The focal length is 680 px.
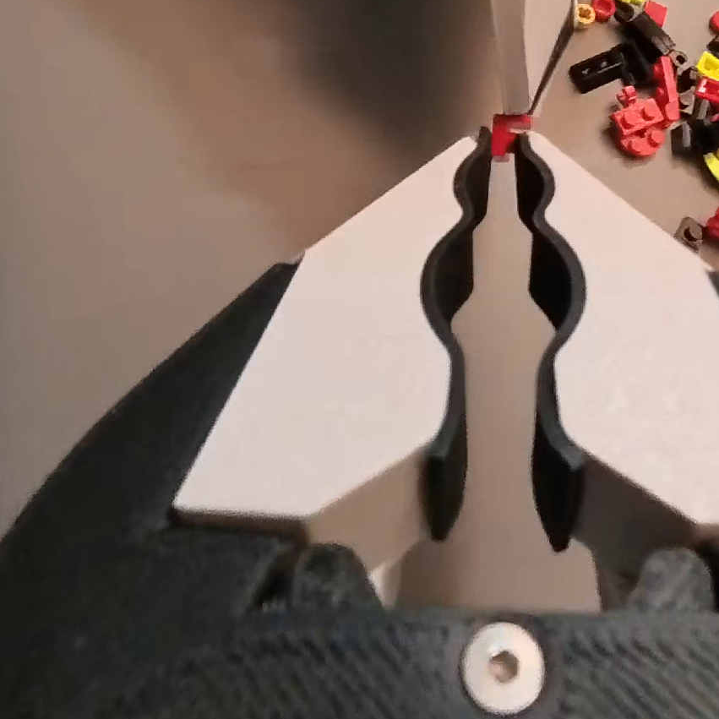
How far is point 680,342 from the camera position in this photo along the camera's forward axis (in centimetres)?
7.8

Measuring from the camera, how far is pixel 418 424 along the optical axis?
0.08 meters

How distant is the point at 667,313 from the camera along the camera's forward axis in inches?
3.20

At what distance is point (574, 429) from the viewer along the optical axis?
0.07 meters

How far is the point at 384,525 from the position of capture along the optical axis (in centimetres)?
7.6

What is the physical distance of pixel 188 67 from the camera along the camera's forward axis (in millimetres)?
184
